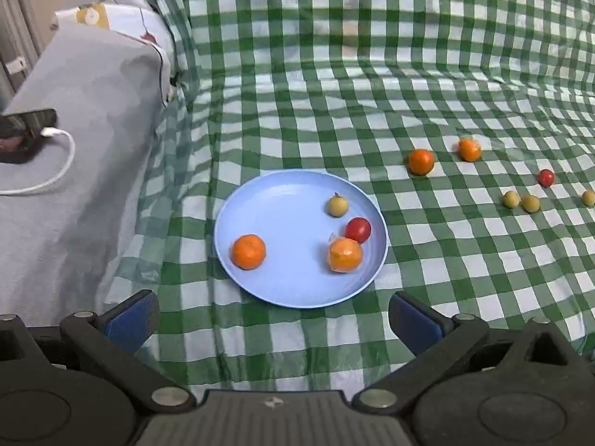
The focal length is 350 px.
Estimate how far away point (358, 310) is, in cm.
34.7
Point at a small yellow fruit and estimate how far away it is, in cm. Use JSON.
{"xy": [337, 205], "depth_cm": 42.3}
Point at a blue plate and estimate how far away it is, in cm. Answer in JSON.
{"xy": [286, 205], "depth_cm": 44.0}
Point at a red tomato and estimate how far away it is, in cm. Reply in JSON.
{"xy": [358, 230], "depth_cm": 39.3}
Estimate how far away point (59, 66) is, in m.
0.400
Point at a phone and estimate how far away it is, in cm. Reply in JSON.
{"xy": [4, 136], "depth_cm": 29.4}
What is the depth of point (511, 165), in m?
0.488
